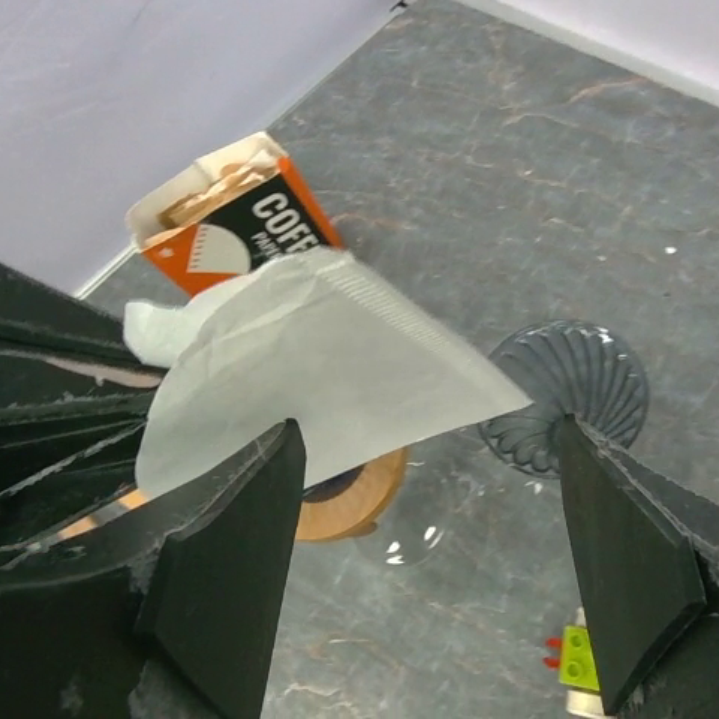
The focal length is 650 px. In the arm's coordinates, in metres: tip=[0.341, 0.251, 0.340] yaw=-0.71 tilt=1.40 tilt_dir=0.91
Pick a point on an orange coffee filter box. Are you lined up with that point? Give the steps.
Orange coffee filter box: at (231, 216)
Going straight down, the gripper lands at: (568, 620)
Offset right in the picture: about -0.229 m
Offset up in the picture: about 0.299 m
Picture right, in the arm's axes = (cos(yaw), sin(yaw)) = (cos(-0.71), sin(-0.71)) = (0.758, -0.652)
Picture up, in the arm's axes = (-sin(yaw), cos(yaw)) = (0.652, 0.758)
Move = offset right * picture right + offset up * picture up = -0.229 * (0.758, -0.652) + 0.299 * (0.652, 0.758) = (0.021, 0.376) m
Target = tip + move = (0.341, 0.251) + (0.021, 0.376) = (0.362, 0.627) m
Distance to move = sqrt(0.021^2 + 0.376^2) = 0.377 m
Lined up (within 0.02 m)? 0.377 >= 0.02, so no
